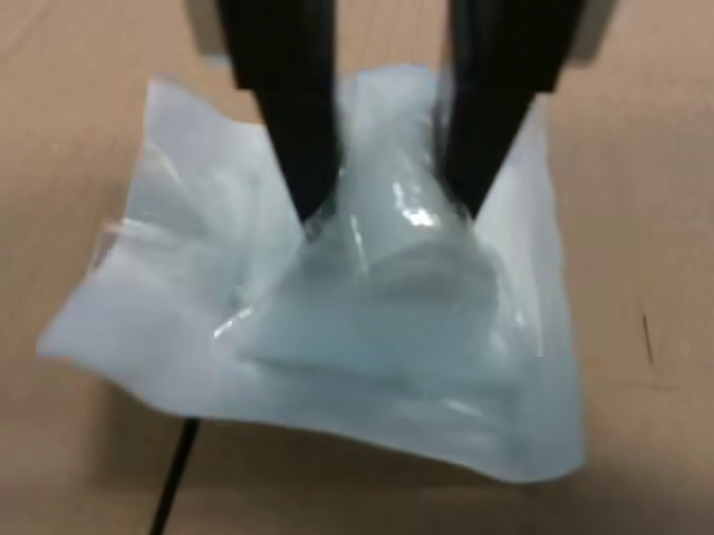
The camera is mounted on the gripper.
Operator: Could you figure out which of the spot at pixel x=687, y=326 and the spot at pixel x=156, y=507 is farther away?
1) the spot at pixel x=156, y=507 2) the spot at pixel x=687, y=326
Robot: 2)
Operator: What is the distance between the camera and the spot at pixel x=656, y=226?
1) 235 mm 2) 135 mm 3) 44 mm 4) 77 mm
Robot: 2)
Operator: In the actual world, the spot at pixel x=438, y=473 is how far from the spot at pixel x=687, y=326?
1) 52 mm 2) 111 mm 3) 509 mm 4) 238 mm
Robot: 1)
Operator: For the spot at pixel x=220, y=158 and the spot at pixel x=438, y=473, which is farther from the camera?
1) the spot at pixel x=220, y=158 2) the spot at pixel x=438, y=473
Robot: 1)
